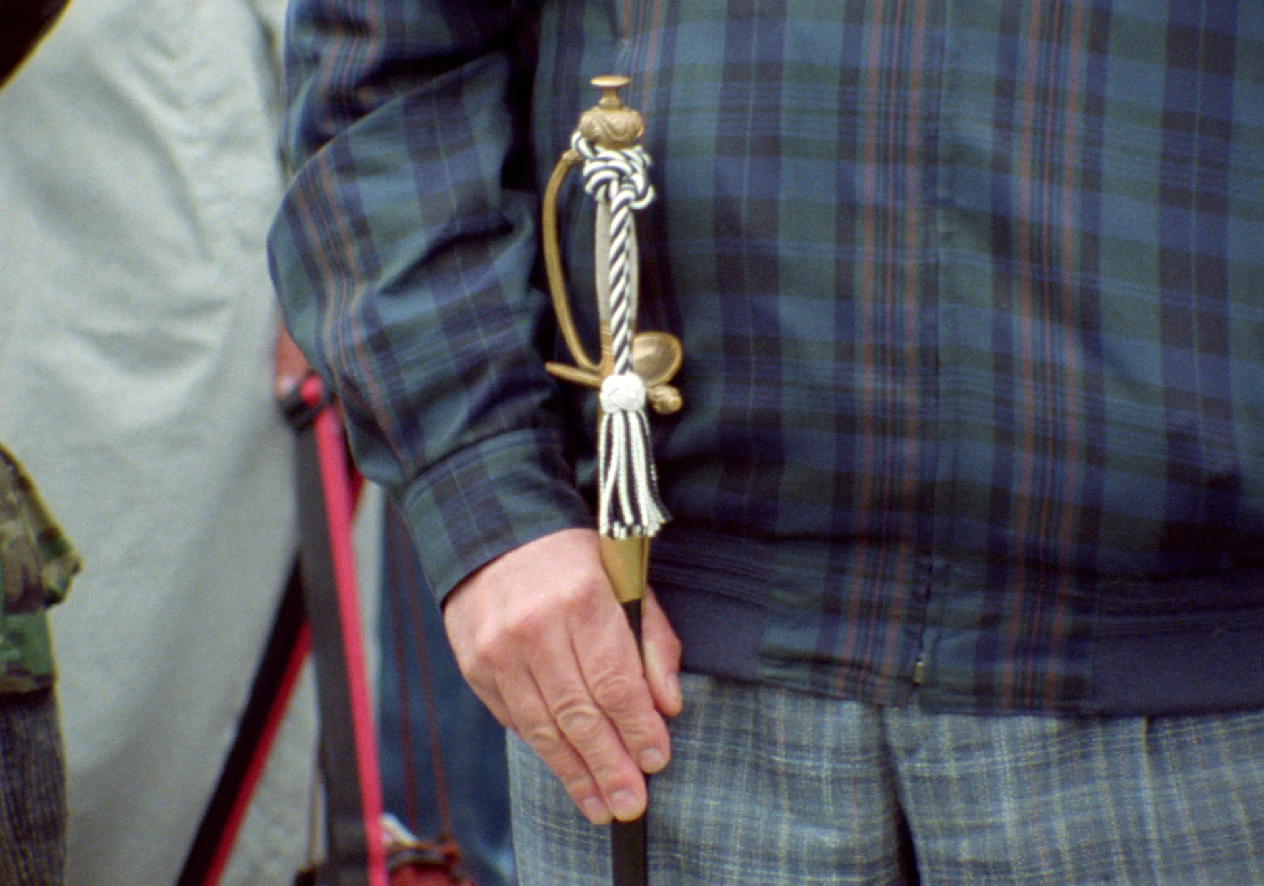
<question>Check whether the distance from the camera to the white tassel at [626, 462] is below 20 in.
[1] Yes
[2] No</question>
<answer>2</answer>
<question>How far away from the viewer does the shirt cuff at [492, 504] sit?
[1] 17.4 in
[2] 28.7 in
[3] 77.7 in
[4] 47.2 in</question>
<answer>4</answer>
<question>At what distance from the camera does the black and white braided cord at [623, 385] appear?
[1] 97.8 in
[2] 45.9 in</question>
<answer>2</answer>
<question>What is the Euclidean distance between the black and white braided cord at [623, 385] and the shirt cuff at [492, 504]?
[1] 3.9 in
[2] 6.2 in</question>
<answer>1</answer>
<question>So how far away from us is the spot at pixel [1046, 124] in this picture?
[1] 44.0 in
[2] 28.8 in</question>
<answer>1</answer>
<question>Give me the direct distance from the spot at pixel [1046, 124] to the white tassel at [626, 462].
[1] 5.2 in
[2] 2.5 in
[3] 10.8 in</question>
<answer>3</answer>
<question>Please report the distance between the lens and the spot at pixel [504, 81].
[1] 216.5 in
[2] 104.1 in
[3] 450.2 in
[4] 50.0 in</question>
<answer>4</answer>
